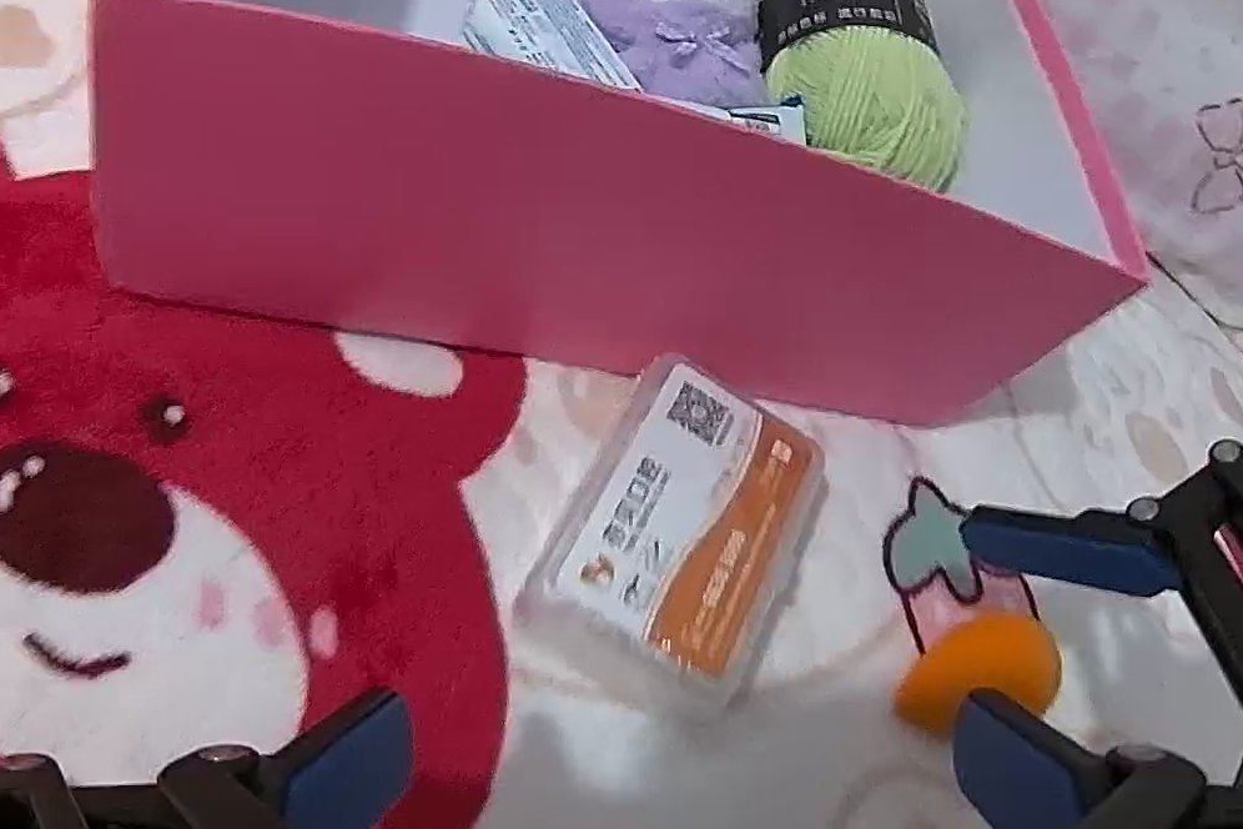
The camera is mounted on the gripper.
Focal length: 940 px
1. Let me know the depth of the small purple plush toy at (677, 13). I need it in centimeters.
31.4
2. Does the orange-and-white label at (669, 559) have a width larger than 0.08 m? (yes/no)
no
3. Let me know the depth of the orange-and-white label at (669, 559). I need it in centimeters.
23.5
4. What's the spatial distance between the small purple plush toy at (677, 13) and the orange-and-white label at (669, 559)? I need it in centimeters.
20.8
